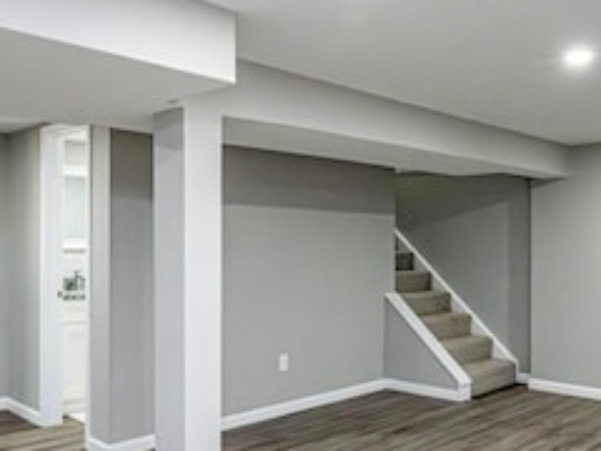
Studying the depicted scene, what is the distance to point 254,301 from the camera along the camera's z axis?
17.6 ft

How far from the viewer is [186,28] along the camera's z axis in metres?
2.68

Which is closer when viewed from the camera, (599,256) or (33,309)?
(33,309)

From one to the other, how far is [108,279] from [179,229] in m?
1.47

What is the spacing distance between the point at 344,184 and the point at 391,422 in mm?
2067

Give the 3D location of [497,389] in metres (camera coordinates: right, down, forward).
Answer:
(1.81, 1.52, 6.44)

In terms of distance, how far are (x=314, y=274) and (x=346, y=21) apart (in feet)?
10.4

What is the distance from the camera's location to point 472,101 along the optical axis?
14.8ft

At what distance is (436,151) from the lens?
4925mm

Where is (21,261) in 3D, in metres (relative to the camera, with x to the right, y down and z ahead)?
(-2.18, 0.29, 5.47)

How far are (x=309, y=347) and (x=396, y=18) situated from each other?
11.3 ft

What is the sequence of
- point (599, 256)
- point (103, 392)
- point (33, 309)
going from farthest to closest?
point (599, 256), point (33, 309), point (103, 392)

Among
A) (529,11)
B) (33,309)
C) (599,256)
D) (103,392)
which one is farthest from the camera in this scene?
(599,256)

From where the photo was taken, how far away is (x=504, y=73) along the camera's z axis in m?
3.83

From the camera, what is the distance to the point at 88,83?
278cm

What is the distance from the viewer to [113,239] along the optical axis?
14.6 ft

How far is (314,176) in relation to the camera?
5.91m

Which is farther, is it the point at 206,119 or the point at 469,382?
the point at 469,382

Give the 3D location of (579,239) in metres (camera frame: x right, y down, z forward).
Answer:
(2.48, 0.14, 6.31)

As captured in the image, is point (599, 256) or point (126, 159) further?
point (599, 256)

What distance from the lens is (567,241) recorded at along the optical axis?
6384 millimetres

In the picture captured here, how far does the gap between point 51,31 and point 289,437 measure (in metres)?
3.45

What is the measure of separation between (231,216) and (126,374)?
141 centimetres
